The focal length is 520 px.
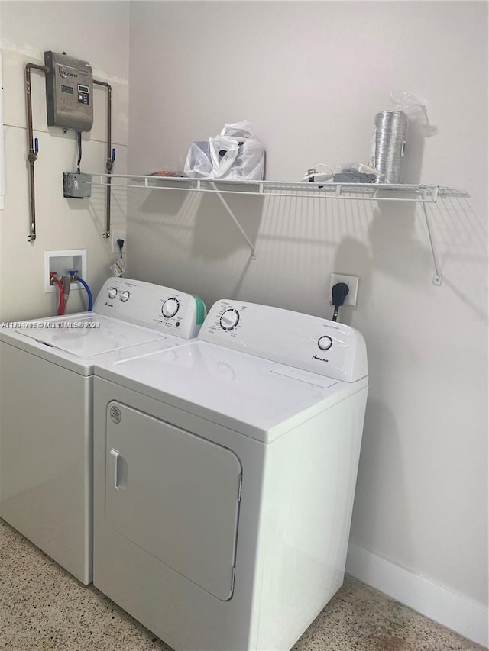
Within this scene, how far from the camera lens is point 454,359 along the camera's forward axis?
5.53 ft

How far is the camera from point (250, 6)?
1980mm

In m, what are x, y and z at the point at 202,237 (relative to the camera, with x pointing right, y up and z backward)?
(-0.19, 0.39, -2.30)

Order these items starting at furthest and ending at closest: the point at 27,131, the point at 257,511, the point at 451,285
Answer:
1. the point at 27,131
2. the point at 451,285
3. the point at 257,511

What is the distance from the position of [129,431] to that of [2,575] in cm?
87

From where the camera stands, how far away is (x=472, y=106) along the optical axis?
155cm

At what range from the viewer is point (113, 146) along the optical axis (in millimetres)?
2465

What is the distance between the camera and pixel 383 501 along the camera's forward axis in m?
1.90

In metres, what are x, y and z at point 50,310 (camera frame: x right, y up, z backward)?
(-0.89, 0.07, -2.35)

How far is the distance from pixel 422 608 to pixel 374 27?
2016 millimetres

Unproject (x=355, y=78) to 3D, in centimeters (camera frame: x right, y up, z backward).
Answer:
(38, 85, -177)

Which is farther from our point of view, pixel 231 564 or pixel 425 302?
pixel 425 302

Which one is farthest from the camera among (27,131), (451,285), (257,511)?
(27,131)

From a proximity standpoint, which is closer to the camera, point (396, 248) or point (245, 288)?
point (396, 248)

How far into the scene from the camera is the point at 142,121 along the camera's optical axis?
2443mm

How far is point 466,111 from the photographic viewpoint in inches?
61.6

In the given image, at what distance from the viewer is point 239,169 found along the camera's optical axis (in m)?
1.91

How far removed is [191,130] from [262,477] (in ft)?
5.22

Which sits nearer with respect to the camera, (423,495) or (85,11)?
(423,495)

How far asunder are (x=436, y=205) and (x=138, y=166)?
1452 millimetres

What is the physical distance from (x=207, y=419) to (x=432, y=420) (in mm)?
836

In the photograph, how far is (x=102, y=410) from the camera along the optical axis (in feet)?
5.42

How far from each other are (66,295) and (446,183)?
5.47 ft
